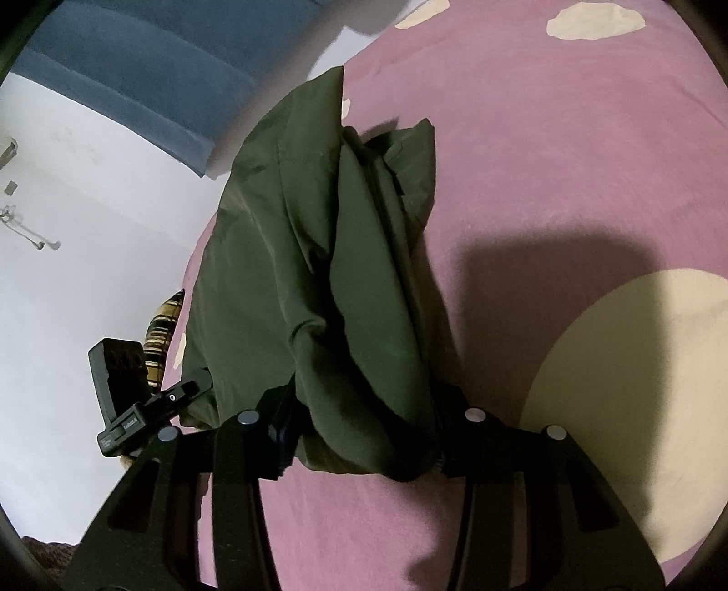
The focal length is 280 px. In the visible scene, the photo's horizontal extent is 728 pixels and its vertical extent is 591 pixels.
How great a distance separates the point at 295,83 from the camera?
0.595m

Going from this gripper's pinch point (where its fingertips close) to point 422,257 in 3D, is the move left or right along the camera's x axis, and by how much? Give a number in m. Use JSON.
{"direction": "right", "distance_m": 0.027}

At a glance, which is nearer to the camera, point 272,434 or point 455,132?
point 272,434

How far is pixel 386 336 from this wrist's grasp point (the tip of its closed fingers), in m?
0.037

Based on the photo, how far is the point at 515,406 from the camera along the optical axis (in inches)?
3.08

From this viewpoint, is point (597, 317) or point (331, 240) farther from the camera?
point (331, 240)

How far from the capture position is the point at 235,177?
0.176 m

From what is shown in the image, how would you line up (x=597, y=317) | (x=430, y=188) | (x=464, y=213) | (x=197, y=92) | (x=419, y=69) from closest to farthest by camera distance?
(x=597, y=317)
(x=464, y=213)
(x=430, y=188)
(x=419, y=69)
(x=197, y=92)

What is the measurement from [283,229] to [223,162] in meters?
0.942

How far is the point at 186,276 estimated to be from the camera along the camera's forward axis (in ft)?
3.105

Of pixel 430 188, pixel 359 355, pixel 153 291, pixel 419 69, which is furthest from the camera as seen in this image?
pixel 153 291

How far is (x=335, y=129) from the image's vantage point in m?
0.136

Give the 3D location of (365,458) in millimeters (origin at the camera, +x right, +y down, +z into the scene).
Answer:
(0, 48, 73)

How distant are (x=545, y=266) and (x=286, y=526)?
0.196 metres

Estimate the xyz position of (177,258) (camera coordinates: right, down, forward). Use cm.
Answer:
(-96.6, -18.7, 122.0)

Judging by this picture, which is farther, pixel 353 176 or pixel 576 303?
pixel 353 176

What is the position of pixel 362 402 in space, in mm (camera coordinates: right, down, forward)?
(-1, 35, 88)

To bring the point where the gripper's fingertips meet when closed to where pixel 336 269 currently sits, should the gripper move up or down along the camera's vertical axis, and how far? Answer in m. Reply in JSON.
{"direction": "up", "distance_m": 0.047}

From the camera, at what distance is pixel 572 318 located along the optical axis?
0.073m

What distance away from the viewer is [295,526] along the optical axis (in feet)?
0.397

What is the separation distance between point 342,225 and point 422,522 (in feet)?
0.432

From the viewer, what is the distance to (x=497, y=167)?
4.66 inches

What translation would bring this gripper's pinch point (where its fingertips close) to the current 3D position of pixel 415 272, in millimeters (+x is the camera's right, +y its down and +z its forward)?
(24, -47, 5)

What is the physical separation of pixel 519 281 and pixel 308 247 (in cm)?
8.9

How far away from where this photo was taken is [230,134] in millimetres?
728

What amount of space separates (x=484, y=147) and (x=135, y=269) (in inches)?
57.95

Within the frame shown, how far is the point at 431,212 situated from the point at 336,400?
106 millimetres
